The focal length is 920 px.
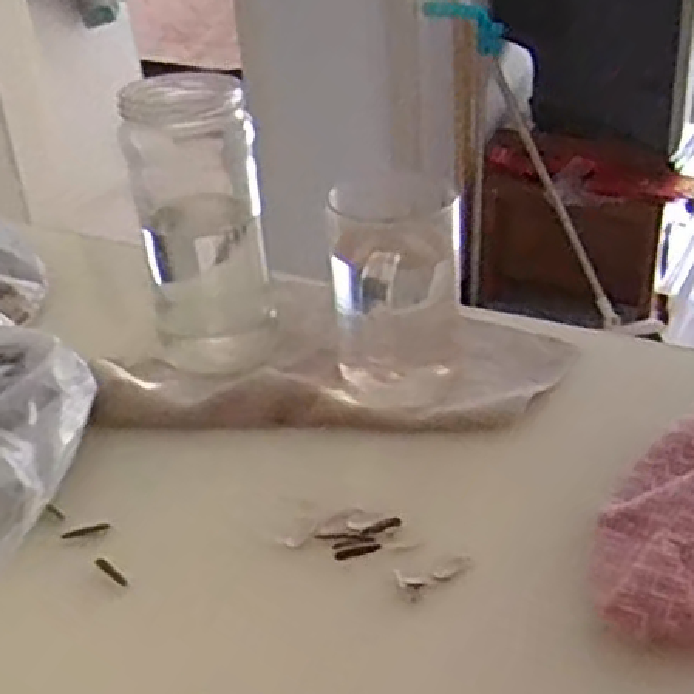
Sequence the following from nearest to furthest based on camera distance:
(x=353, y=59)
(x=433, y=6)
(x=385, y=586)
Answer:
(x=385, y=586) → (x=433, y=6) → (x=353, y=59)

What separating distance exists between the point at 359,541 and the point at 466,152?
160.1 cm

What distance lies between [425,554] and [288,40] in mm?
1739

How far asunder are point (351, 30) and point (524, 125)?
0.42 meters

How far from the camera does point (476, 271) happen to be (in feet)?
6.63

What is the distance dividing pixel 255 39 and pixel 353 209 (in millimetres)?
475

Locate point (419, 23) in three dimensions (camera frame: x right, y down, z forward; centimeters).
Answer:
(14.8, -65.8, 183.3)

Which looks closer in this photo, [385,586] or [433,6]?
[385,586]

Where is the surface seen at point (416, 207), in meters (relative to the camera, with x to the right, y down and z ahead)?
(0.169, -0.337, 2.197)

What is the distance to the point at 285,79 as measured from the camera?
2114 mm

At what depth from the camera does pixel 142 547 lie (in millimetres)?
481

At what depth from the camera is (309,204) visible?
234.0cm

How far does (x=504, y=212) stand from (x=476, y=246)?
9.9cm

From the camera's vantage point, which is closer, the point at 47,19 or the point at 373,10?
the point at 373,10

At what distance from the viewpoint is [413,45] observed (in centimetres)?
188.5

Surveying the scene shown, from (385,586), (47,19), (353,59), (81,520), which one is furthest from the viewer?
(47,19)

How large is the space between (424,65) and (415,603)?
5.383ft

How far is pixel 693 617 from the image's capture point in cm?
38.7

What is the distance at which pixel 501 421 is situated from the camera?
0.55 meters

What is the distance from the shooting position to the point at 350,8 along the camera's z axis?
1880 mm

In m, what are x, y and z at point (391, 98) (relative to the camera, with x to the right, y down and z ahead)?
(0.100, -0.552, 2.008)

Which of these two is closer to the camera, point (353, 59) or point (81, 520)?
point (81, 520)

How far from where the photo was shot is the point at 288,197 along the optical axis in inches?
92.55
